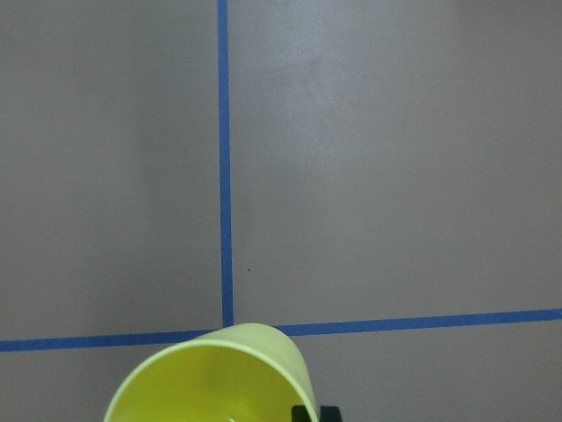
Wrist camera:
depth at pixel 334,360	37 centimeters
pixel 144,207 depth value	39 centimeters
est. distance pixel 497,359 to pixel 111,315	36 centimeters
straight-line distance pixel 144,207 to pixel 122,374	15 centimeters
pixel 111,315 depth	37 centimeters
